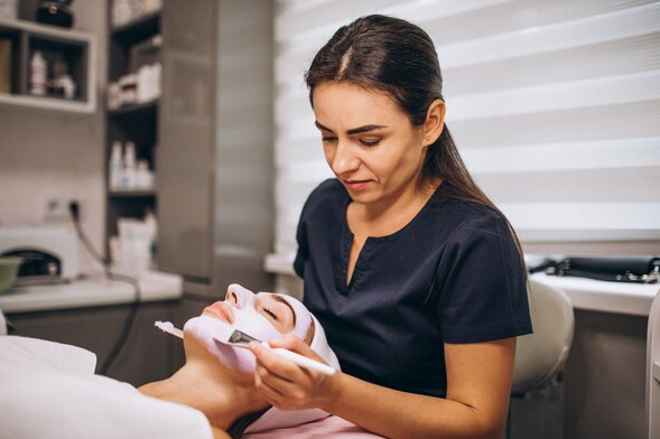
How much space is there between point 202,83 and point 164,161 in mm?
412

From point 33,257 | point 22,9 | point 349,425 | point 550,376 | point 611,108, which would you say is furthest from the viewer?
point 22,9

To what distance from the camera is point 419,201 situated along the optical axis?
1054 millimetres

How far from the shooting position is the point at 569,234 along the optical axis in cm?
144

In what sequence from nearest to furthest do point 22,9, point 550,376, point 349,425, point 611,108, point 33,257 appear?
point 349,425
point 550,376
point 611,108
point 33,257
point 22,9

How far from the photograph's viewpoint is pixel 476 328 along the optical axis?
88cm

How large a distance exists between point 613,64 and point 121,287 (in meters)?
1.79

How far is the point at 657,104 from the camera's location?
132 cm

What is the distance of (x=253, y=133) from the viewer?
7.37ft

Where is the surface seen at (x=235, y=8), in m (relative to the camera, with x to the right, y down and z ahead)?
(-0.38, -0.85, 2.18)

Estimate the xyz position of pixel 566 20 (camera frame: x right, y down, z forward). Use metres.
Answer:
(0.63, -0.53, 1.46)

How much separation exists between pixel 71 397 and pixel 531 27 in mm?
1448

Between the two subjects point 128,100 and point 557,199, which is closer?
point 557,199

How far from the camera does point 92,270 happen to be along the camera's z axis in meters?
2.65

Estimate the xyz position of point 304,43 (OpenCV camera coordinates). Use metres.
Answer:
(-0.10, -0.70, 2.15)

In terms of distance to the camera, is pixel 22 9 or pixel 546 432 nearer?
pixel 546 432

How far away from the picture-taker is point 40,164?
2528 millimetres

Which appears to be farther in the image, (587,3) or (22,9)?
(22,9)

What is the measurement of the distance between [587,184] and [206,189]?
139 centimetres

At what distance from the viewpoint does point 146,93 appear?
2.51 m

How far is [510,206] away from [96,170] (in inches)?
81.3

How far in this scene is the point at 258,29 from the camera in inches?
88.4

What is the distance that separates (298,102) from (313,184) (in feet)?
1.17
